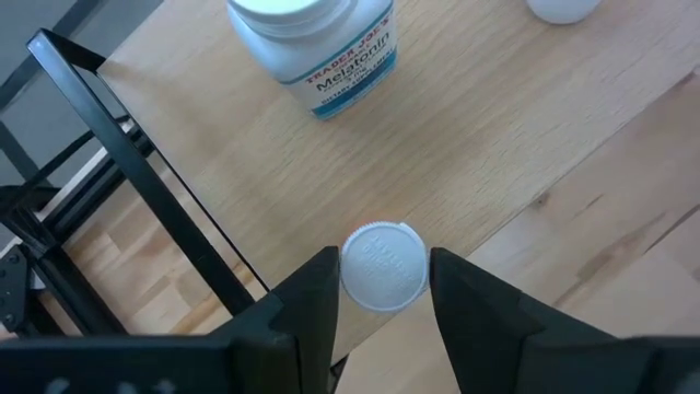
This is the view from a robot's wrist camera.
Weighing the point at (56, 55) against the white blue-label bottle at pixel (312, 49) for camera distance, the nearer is the white blue-label bottle at pixel (312, 49).
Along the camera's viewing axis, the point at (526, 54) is 6in out.
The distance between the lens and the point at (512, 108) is 6in.
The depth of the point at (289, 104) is 7in.
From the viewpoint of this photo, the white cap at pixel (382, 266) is 4in away.
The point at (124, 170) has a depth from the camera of 6in.
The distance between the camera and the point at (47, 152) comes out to 50in.
